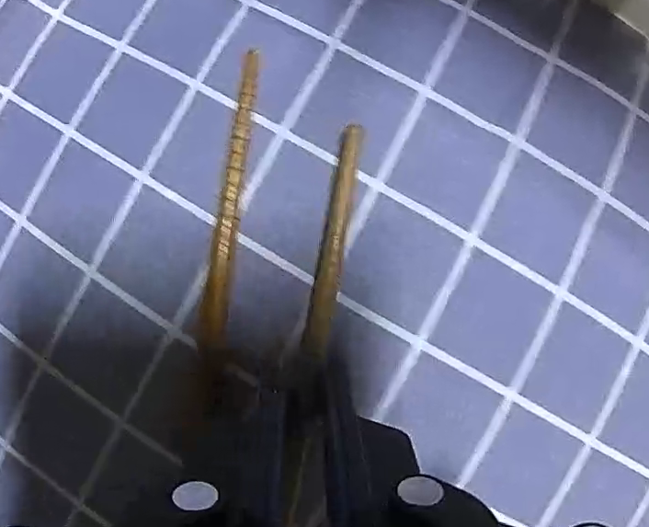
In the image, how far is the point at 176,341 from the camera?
132 mm

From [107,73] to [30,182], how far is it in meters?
0.036

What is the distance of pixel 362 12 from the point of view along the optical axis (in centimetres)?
13.8

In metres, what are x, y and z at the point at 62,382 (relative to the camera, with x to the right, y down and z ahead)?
(-0.067, 0.031, 0.132)

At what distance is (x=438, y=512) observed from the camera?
2.93 inches

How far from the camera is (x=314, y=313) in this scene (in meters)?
0.131

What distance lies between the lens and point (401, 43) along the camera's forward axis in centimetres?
13.7

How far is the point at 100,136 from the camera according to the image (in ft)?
0.451

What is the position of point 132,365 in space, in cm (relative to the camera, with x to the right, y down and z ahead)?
(-4.7, 2.5, 13.2)

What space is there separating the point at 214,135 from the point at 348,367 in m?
0.065

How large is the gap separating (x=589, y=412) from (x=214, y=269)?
9.9 cm

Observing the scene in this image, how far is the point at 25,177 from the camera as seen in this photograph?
0.137 metres

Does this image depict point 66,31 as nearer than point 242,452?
No

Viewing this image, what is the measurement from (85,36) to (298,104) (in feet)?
0.216

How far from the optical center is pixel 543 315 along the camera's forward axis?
0.130 m

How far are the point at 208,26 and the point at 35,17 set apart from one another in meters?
0.056

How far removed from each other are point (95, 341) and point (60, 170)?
4.6cm

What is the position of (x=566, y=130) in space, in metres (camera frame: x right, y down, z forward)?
(0.062, -0.034, 0.133)

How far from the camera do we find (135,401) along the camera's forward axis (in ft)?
0.430

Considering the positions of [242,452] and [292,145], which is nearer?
[242,452]

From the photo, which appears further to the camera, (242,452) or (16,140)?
(16,140)
